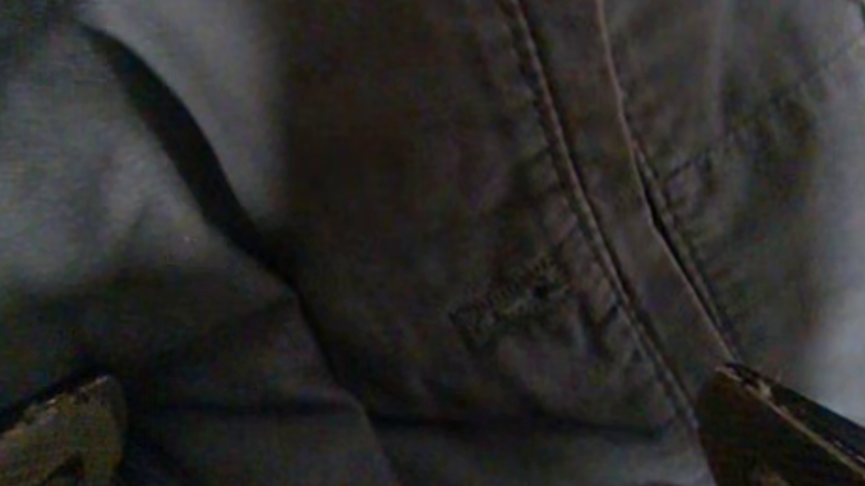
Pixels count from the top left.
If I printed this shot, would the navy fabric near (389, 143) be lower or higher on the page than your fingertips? Higher
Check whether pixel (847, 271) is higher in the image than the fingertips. Yes
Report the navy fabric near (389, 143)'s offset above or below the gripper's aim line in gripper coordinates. 28 millimeters up
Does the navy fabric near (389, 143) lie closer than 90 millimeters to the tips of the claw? Yes
